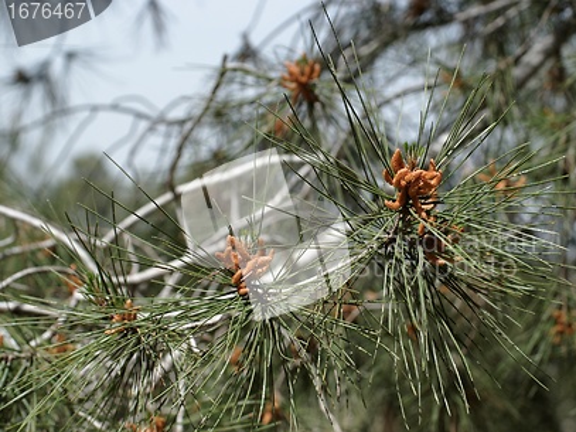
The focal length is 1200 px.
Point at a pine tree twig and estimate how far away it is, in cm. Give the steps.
Pixel: (194, 125)
Opposite edges: (167, 187), (227, 55)
Size in the image = √((227 − 167)² + (187 − 55)²) = 145 px
Real size ≈ 9.0 cm
Distance from the camera = focal length × real size ÷ size in the image = 1200 × 9.0 ÷ 145 = 74.5 cm
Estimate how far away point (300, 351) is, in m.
0.559
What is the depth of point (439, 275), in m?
0.562
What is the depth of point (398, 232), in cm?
54.8
